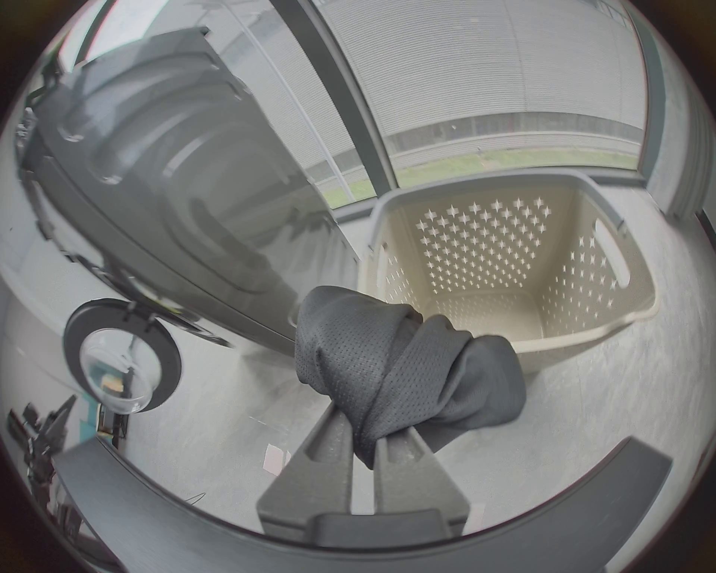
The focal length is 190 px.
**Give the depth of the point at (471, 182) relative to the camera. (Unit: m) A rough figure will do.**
About 0.26 meters from the camera.

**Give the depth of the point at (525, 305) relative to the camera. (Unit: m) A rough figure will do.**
About 0.42 meters from the camera.

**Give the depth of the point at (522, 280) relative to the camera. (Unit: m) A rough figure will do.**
About 0.39 meters from the camera.

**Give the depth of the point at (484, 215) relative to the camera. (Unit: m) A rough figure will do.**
About 0.29 meters from the camera.

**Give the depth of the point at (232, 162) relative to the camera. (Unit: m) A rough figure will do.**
About 0.24 meters from the camera.

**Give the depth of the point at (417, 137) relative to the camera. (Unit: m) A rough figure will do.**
About 0.62 meters from the camera.

